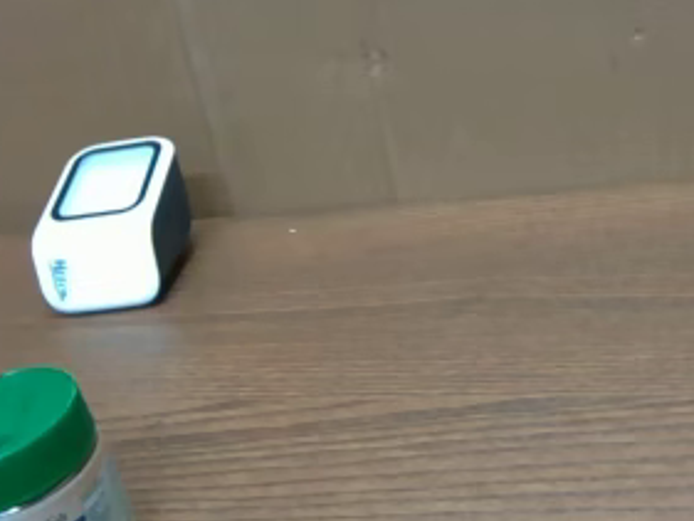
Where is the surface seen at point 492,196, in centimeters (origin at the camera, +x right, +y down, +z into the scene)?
(11.7, -5.2, 63.4)

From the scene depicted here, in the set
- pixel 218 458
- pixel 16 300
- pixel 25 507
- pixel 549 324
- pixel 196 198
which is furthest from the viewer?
pixel 196 198

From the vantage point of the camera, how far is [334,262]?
1.913 feet

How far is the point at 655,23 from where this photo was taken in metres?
0.540

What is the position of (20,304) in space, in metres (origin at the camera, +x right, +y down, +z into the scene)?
(-0.247, 0.033, 0.624)

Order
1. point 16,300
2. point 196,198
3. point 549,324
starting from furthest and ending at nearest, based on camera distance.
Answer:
point 196,198
point 16,300
point 549,324

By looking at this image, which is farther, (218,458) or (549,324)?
(549,324)

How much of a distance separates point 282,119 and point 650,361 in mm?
361

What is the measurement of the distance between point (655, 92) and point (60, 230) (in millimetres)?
434

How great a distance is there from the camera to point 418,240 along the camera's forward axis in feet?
1.934

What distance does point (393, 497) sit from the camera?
1.180 ft

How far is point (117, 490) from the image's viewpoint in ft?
1.146

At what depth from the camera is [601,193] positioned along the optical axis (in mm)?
597

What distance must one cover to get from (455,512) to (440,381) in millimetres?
96

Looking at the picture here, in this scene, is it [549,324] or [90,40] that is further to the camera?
[90,40]

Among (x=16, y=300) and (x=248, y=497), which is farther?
(x=16, y=300)

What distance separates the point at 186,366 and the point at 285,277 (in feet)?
0.363

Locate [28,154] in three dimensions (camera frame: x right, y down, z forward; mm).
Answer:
(-287, -97, 739)

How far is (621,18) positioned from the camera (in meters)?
0.545

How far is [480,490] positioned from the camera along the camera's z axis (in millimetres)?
353

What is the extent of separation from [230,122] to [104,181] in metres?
0.119

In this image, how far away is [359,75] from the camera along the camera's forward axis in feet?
2.020

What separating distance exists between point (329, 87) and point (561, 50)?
17.9 cm
